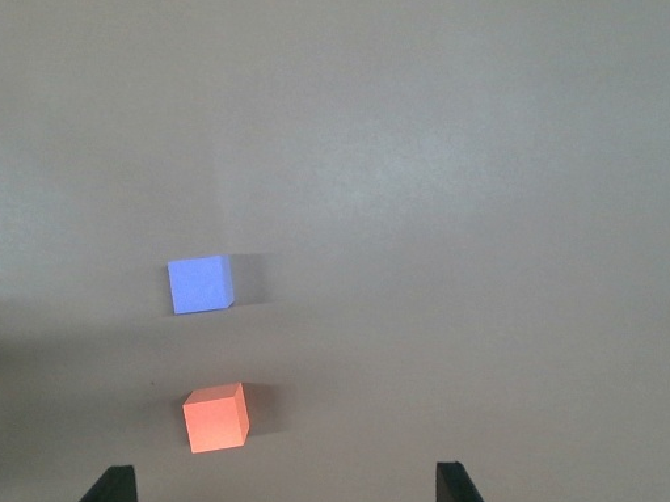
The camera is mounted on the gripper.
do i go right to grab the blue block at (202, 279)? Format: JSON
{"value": false}
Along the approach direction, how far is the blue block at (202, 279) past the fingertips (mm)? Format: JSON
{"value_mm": 413}
